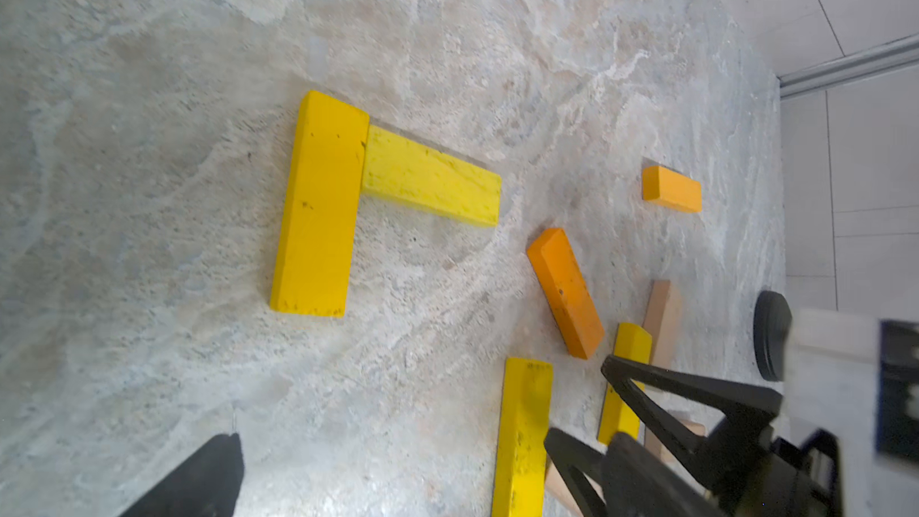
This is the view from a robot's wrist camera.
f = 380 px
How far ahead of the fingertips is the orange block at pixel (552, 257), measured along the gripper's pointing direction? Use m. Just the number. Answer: 0.149
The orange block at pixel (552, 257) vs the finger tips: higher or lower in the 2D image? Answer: higher
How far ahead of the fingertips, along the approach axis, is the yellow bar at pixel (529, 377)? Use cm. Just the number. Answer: 10.1
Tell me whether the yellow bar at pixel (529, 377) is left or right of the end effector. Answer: right
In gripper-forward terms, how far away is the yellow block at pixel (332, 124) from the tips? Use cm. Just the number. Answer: 10.3
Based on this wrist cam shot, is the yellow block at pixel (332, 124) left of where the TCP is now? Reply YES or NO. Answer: YES
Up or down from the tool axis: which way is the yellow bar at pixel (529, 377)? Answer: down
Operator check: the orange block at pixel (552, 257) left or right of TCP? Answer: right
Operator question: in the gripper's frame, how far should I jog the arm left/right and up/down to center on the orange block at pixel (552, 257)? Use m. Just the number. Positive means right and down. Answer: (0.084, 0.037)
